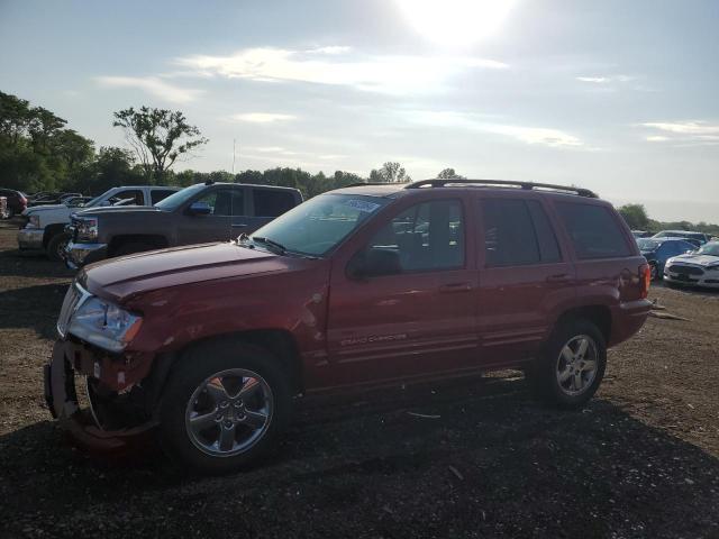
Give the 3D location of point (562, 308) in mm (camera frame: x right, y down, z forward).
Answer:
(1707, 326, 5051)

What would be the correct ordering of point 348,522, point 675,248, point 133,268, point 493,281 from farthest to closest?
point 675,248, point 493,281, point 133,268, point 348,522

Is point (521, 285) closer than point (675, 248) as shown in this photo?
Yes

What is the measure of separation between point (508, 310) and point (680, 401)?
231 cm

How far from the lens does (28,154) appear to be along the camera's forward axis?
5628cm

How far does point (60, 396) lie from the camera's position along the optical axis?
12.3ft

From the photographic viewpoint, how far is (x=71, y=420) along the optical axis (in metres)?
3.55

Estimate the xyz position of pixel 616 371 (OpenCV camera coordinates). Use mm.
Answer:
(2855, 1131, 6672)

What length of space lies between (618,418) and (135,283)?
4.09 metres

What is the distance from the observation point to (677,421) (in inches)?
204

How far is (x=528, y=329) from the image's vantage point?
4895mm

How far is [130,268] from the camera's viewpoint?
3.91 metres

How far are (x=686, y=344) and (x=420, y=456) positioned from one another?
20.2 ft

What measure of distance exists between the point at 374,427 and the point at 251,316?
151cm

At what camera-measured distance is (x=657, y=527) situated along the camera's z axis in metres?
3.44

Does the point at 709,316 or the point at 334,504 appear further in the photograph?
the point at 709,316

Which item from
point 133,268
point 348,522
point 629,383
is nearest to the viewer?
point 348,522

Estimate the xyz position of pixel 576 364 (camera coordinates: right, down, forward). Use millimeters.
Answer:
(1905, 832, 5258)

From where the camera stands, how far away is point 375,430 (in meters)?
4.50

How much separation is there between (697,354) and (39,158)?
61299 mm

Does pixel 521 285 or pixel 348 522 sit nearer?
pixel 348 522

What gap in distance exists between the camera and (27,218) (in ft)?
45.3

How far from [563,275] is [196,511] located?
3.41 meters
